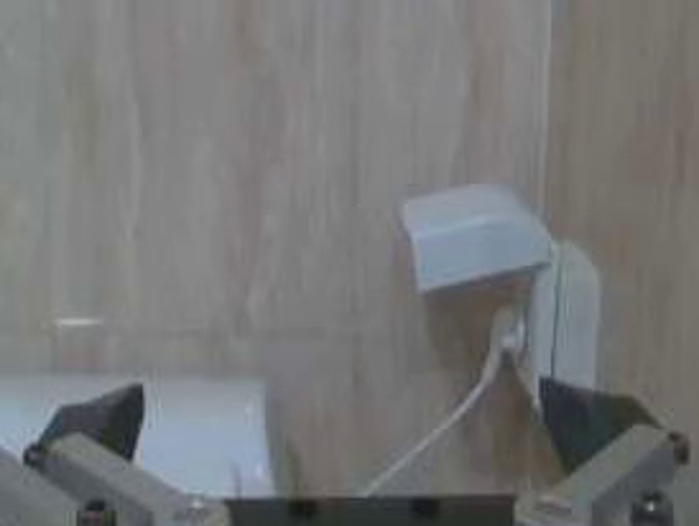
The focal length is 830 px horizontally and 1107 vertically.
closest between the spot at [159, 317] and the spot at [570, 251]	The spot at [570, 251].
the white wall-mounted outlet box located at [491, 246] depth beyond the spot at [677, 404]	0.110 m.
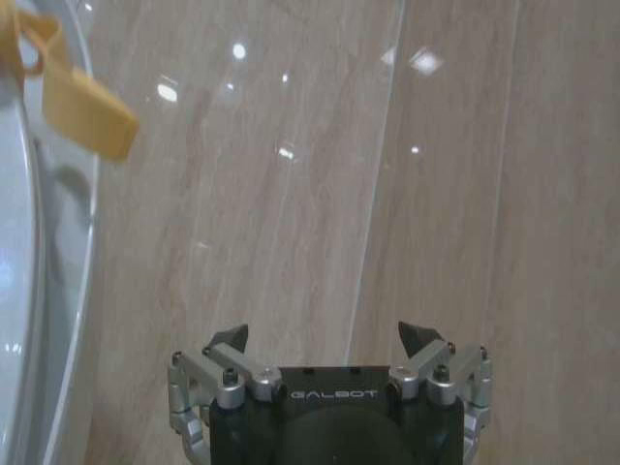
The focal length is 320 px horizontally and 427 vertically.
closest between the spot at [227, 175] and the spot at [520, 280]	The spot at [520, 280].
